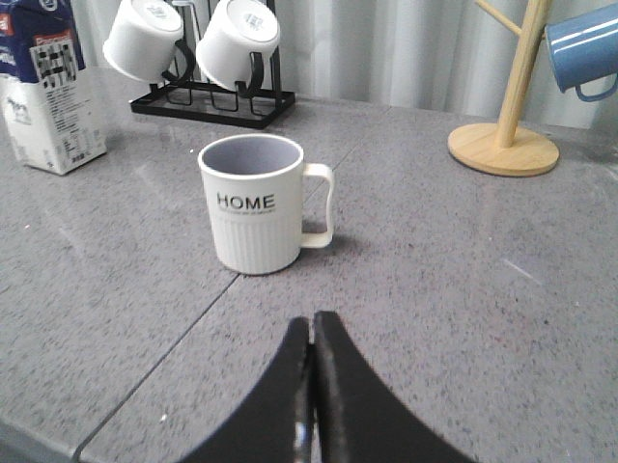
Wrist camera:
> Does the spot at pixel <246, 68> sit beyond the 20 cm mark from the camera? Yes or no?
yes
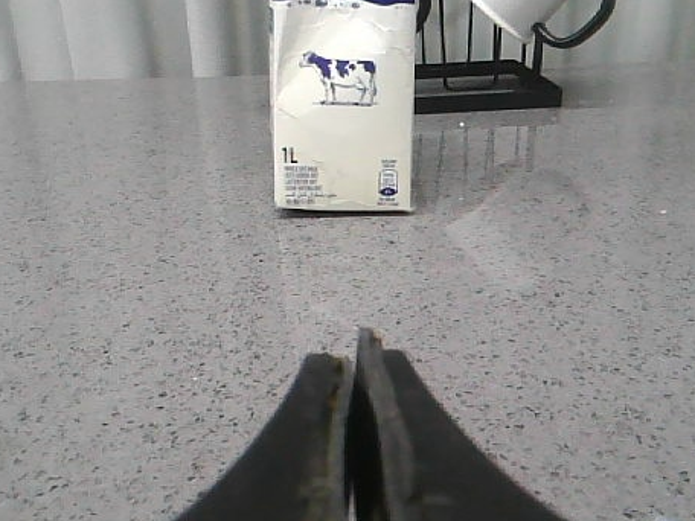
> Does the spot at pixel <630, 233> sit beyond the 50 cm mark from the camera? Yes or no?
no
